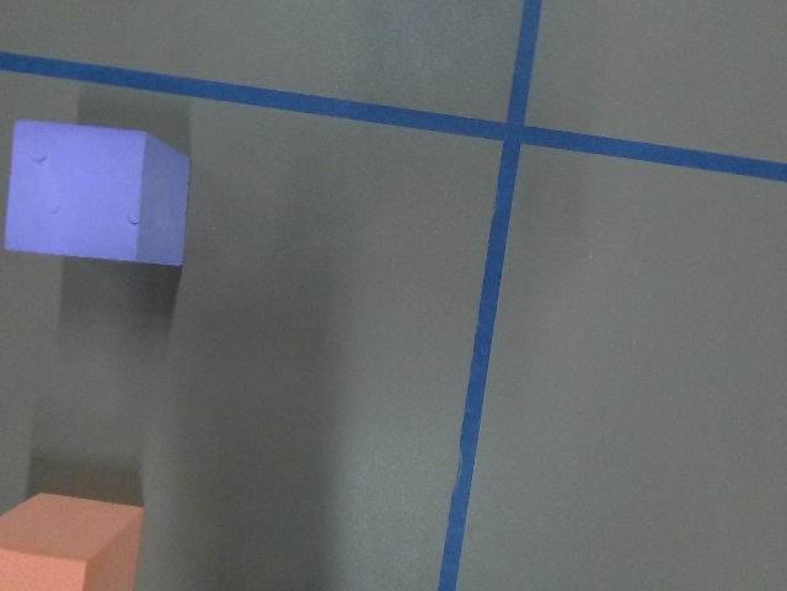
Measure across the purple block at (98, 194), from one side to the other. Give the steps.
Real span ≈ 5.9 cm
Edges: (93, 256), (104, 129)
Apparent span = √((104 − 93)² + (256 − 129)²) = 127 px
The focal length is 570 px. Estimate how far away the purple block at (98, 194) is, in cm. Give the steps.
Depth = focal length × real span / apparent span = 570 × 5.9 / 127 = 26.5 cm
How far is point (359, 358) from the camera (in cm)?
32.4
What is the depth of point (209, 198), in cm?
32.0
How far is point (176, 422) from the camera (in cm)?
32.3
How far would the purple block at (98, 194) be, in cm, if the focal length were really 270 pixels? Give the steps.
Depth = focal length × real span / apparent span = 270 × 5.9 / 127 = 12.5 cm
